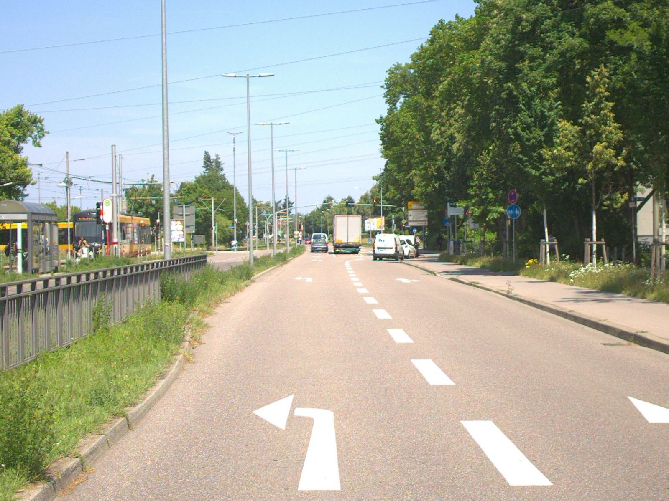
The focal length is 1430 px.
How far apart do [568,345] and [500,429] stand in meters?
9.92

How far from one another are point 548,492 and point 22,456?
10.2 feet

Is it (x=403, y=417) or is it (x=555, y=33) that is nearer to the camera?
(x=403, y=417)

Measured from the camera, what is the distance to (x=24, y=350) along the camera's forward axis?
14.3 metres

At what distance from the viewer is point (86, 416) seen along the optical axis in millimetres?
10743

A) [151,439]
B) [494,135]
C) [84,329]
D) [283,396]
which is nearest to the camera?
[151,439]

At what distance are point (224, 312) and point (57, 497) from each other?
1980cm

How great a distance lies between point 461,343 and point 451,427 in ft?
30.6

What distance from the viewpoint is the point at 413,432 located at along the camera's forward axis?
1124cm

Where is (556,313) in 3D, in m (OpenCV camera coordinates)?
(4.49, 1.26, 28.98)

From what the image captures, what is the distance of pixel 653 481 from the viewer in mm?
9087

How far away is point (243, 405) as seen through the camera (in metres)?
13.0

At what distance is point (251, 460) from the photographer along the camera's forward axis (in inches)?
388

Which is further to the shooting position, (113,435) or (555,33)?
(555,33)

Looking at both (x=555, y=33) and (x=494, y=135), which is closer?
(x=555, y=33)

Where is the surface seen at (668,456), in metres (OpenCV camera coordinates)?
(2.33, 1.43, 10.01)

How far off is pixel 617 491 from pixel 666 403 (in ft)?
15.8

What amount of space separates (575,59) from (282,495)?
44.1 metres

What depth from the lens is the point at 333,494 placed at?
28.1 ft

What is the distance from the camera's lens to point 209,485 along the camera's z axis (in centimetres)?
894

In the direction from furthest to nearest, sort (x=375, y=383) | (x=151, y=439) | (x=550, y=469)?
(x=375, y=383)
(x=151, y=439)
(x=550, y=469)

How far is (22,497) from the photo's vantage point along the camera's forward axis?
25.4ft

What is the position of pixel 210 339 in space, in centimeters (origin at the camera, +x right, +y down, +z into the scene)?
(-175, 125, 2013)
